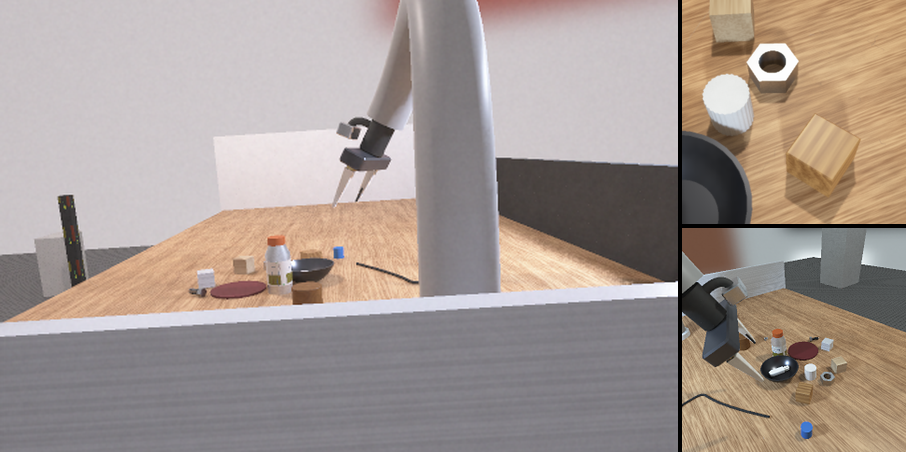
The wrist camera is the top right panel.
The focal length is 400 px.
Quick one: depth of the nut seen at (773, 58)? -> 30 centimetres or so.
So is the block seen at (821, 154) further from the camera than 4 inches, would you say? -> yes
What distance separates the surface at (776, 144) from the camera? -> About 28 centimetres.
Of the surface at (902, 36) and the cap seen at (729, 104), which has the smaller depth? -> That would be the cap seen at (729, 104).
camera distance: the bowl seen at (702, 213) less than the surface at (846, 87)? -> yes
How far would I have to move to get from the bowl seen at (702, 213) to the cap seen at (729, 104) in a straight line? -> Best guess: 7 centimetres.
